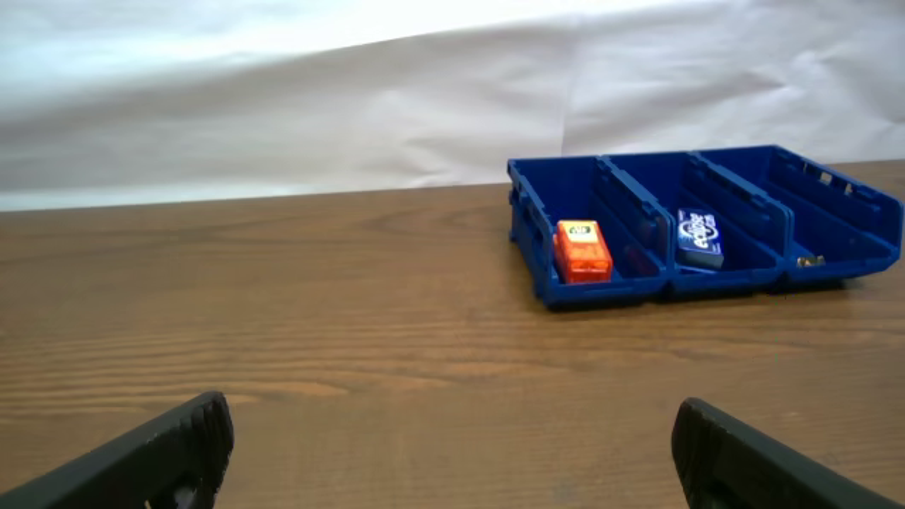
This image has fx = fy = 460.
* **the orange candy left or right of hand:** Right
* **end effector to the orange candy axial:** 286 millimeters
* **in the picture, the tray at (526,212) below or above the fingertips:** Above
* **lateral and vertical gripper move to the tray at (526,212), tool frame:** Right by 57 millimeters and down by 81 millimeters
